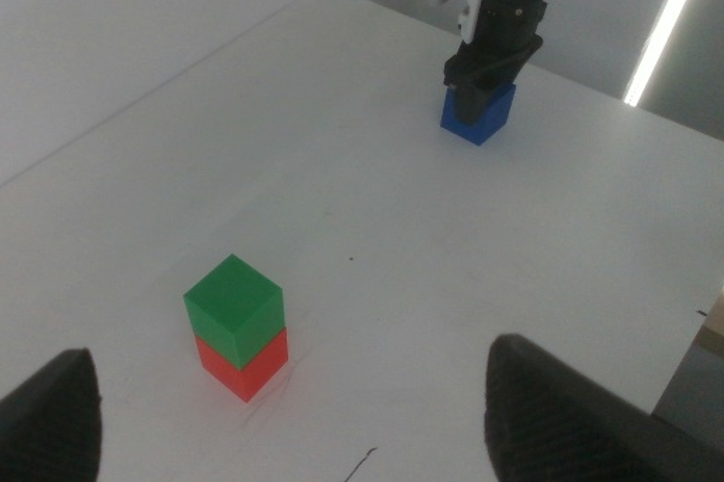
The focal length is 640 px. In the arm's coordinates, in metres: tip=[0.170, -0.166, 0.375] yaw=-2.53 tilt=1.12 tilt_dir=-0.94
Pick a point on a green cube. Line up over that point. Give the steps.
Green cube: pixel (235, 301)
Spot straight below the gripper: below the image
Error right in the image ≈ -0.044 m
Error up in the image ≈ 0.210 m
Image right, in the arm's axes = (cos(yaw), sin(yaw)) = (cos(-2.53), sin(-2.53)) = (-0.819, -0.574)
Image up, in the arm's axes = (-sin(yaw), cos(yaw)) = (0.574, -0.819)
Move = error right * image right + error up * image up = -0.044 * (-0.819, -0.574) + 0.210 * (0.574, -0.819) = (0.157, -0.147) m
Target = tip + move = (0.170, -0.166) + (0.157, -0.147) = (0.327, -0.313) m
Length of the move = sqrt(0.157^2 + (-0.147)^2) = 0.215 m
Lined up before the move (within 0.02 m)? 0.215 >= 0.02, so no
